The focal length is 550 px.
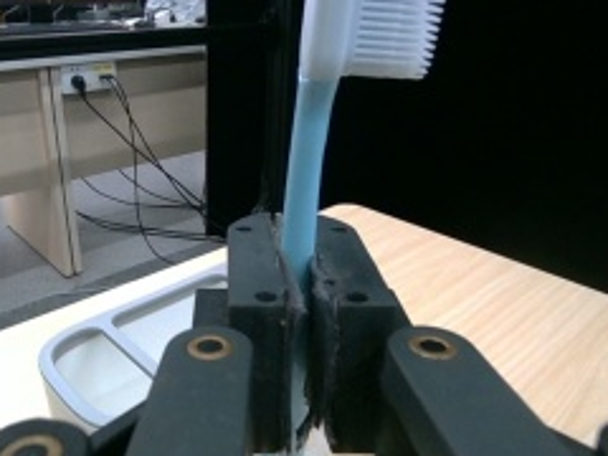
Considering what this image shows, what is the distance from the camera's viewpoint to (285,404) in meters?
0.082

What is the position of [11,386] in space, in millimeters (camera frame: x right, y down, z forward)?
(-205, 111, 365)

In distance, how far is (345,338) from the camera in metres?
0.081

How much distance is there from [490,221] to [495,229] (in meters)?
0.019

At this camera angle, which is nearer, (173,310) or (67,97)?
(173,310)

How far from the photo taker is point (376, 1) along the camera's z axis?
8.5cm

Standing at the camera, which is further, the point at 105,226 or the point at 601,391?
the point at 105,226

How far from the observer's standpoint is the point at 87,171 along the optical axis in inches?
64.69

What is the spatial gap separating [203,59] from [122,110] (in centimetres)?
33.7

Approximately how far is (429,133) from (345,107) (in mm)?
247

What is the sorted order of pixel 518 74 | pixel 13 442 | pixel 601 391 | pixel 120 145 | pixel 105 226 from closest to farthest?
pixel 13 442
pixel 601 391
pixel 518 74
pixel 120 145
pixel 105 226

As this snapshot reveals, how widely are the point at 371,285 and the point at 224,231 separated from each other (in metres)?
1.619

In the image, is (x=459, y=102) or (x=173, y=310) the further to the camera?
(x=459, y=102)

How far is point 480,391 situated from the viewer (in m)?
0.066

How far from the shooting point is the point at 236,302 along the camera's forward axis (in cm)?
8.1

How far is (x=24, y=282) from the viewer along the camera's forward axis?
65.86 inches

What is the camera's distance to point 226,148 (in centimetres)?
153.6

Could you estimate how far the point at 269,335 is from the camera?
3.18 inches

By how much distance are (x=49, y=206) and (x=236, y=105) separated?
694 millimetres

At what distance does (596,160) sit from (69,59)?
3.551ft

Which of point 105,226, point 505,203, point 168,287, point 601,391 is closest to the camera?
point 168,287

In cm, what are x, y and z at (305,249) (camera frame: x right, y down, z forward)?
(0.0, 0.4, 9.6)

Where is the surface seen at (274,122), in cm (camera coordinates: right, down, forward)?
(-8.2, -28.3, 148.2)
